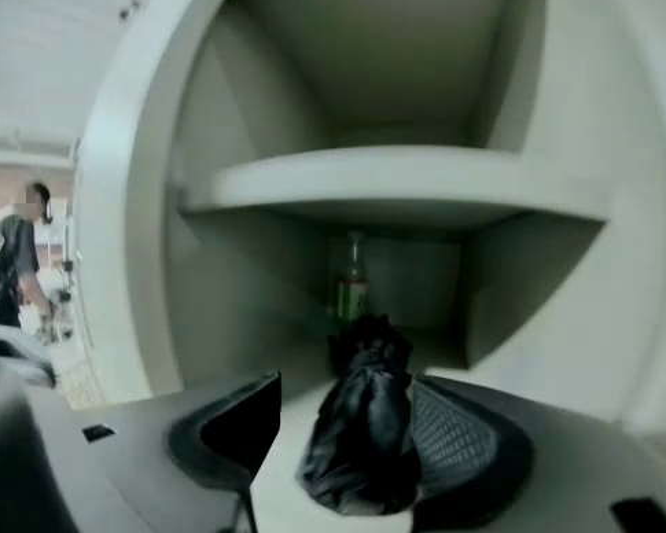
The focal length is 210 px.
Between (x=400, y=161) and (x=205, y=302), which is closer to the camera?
(x=400, y=161)

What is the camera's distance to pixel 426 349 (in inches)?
12.51

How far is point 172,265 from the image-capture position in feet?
0.442

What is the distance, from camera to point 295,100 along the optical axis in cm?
27.0

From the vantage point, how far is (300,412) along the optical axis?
178mm

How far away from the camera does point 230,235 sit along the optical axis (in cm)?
19.0

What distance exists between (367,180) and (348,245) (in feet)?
1.097

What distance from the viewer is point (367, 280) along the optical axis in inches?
16.43

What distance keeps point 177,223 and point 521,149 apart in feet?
1.013

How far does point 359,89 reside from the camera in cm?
29.8

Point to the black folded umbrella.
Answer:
(368,430)

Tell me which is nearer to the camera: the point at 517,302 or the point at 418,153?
the point at 418,153

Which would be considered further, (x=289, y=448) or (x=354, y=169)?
(x=289, y=448)

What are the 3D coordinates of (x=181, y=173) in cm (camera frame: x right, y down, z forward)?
(-11.7, -7.2, 13.5)

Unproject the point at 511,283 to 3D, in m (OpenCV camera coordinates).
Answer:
(0.173, 0.015, 0.161)

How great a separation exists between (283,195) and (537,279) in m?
0.195

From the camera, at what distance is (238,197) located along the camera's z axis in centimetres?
13.0

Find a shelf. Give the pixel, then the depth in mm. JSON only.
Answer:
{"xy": [403, 183], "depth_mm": 96}

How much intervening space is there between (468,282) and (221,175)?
0.359m

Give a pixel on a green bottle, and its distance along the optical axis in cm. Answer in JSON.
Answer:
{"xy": [350, 279], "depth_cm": 39.9}
